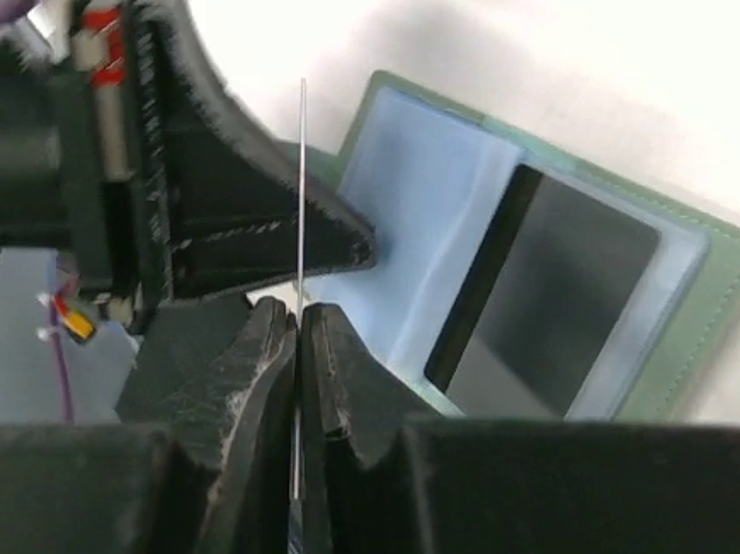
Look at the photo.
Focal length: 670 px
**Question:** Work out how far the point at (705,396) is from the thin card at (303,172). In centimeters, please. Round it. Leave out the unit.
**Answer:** 14

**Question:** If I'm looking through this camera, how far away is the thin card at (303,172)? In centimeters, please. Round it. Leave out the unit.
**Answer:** 23

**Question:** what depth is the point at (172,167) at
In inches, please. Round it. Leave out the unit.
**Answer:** 8

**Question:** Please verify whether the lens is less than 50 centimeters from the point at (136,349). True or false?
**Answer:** true

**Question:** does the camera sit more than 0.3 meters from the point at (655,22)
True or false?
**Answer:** false

